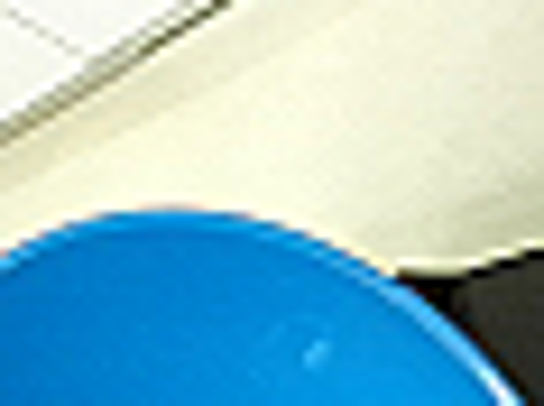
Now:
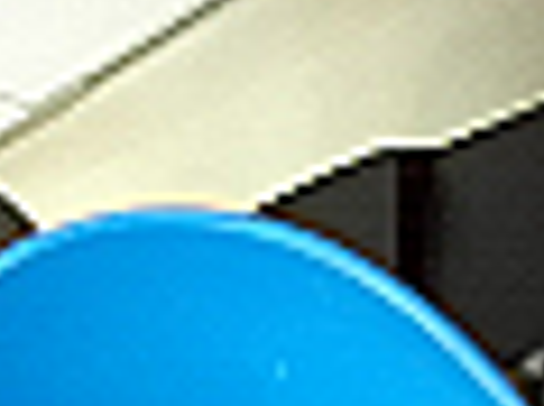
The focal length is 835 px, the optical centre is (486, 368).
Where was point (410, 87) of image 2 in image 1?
[437, 210]
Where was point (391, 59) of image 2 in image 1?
[421, 183]
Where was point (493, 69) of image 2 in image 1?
[518, 199]
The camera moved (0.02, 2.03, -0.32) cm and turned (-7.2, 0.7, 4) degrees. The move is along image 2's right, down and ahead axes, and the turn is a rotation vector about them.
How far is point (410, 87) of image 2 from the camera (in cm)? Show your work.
Match in image 1: (437, 210)
Lens distortion: small
Corrected for the turn = (437, 210) rotated by (7.2, -0.7, -4) degrees = (410, 102)
Shift in y = 102 - 87 = 15 px
Pixels from centre = 102 - 368 = -266 px
Depth = (focal length * move down - pixels from centre * move ahead) / shift = (835 * 2.03 - (-266) * (-0.32)) / 15 = (1695.05 - 85.12) / 15 = 1609.93 / 15 = 107.3 cm
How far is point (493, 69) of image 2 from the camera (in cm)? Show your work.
Match in image 1: (518, 199)
Lens distortion: small
Corrected for the turn = (518, 199) rotated by (7.2, -0.7, -4) degrees = (493, 85)
Shift in y = 85 - 69 = 16 px
Pixels from centre = 85 - 368 = -283 px
Depth = (focal length * move down - pixels from centre * move ahead) / shift = (835 * 2.03 - (-283) * (-0.32)) / 16 = (1695.05 - 90.56) / 16 = 1604.49 / 16 = 100.3 cm
